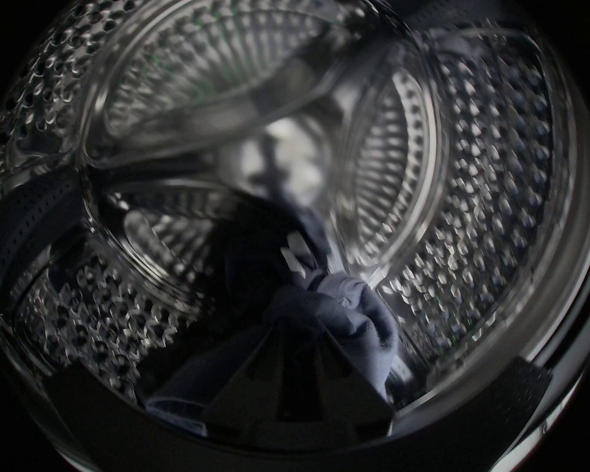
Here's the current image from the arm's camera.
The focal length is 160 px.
What's the depth to the spot at pixel column 418, row 290 (meters)?
0.216 meters

How far is the spot at pixel column 410, row 267 from where the picture was taken (meters)?
0.238 meters

camera to the spot at pixel column 394, row 283 distance pls
[meters]
0.256 meters

Along the viewing direction, how far away is the spot at pixel column 401, row 258 (meters)?
0.255 meters

